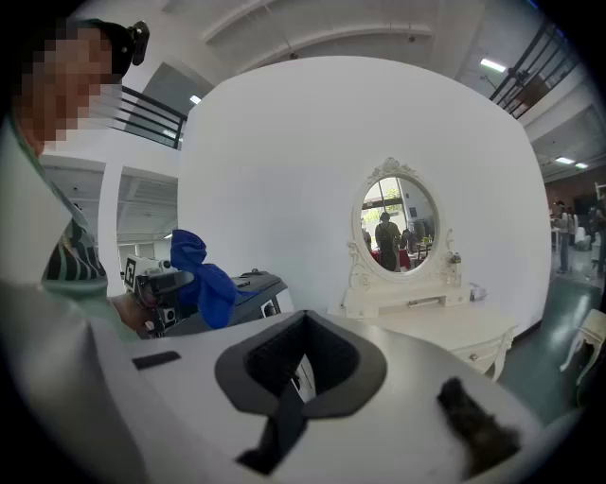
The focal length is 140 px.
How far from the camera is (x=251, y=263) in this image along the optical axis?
1063mm

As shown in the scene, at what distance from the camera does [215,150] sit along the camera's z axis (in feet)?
3.852

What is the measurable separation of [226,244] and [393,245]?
1.258m

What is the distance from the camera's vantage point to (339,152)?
0.791 meters

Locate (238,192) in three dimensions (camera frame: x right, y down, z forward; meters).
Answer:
(-0.546, -0.397, 1.067)

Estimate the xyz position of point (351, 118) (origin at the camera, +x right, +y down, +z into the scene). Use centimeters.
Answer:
(30.3, -80.6, 74.5)

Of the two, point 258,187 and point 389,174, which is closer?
point 389,174

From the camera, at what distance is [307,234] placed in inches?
35.32

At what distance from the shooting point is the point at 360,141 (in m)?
0.742

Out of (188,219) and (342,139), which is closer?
(342,139)

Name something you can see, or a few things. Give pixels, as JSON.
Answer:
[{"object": "mirror", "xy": [399, 227]}]

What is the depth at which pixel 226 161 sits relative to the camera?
3.639ft

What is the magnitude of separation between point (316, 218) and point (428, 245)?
2.307ft

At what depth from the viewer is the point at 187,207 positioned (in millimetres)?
1367

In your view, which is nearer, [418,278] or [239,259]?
[418,278]

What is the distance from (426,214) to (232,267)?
4.829ft

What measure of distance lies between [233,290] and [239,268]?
1.028 meters

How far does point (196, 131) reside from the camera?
4.363ft
